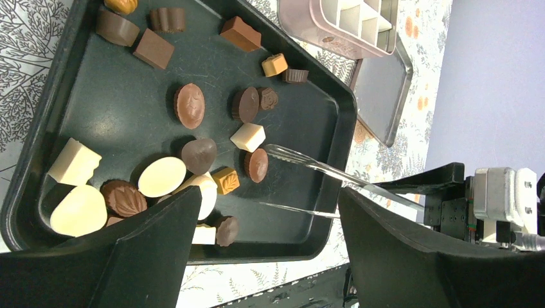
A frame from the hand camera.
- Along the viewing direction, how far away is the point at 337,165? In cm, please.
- 40.1 centimetres
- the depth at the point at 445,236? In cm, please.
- 8.3 centimetres
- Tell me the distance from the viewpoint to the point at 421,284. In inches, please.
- 2.7 inches
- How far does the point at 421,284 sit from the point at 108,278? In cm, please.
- 7.7 centimetres
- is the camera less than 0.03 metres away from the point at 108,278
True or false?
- False
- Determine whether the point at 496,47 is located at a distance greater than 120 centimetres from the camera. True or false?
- False
